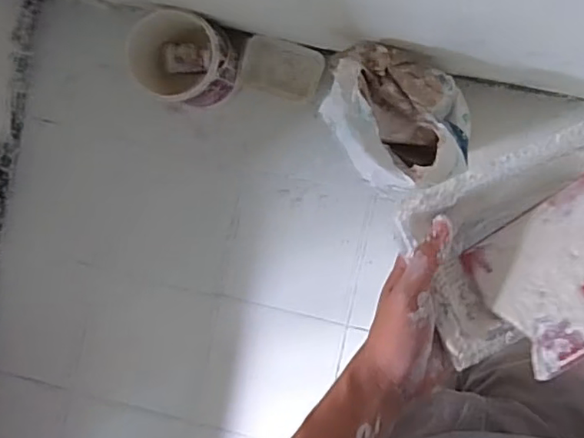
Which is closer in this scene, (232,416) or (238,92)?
(238,92)

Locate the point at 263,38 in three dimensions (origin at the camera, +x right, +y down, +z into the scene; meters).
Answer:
(-0.055, -0.383, 1.213)

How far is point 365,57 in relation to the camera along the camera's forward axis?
99.3 cm

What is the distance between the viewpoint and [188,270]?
1.389 meters

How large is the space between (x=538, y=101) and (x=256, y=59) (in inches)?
24.35

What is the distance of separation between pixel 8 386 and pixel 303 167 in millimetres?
843

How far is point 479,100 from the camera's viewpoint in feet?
3.875

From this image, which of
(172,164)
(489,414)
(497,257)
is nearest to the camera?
(497,257)

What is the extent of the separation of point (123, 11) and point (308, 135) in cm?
52.8

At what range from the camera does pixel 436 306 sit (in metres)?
0.405

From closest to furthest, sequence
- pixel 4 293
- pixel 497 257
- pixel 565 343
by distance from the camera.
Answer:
pixel 565 343 → pixel 497 257 → pixel 4 293

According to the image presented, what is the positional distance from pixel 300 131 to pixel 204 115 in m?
0.209

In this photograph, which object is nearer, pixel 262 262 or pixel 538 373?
pixel 538 373

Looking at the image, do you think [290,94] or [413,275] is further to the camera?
[290,94]

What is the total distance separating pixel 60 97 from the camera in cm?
140.6

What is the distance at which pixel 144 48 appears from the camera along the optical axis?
1181mm

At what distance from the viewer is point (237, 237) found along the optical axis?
1.360 m

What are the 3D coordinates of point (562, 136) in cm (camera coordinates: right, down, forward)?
(19.2, -5.8, 37.5)

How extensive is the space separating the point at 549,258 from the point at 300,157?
0.941 m

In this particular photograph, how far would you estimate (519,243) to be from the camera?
15.89 inches

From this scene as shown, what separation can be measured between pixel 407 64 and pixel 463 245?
62.8cm

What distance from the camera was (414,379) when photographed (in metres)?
0.414

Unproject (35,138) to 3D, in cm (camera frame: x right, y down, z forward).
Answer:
(-56.0, -18.9, 141.4)
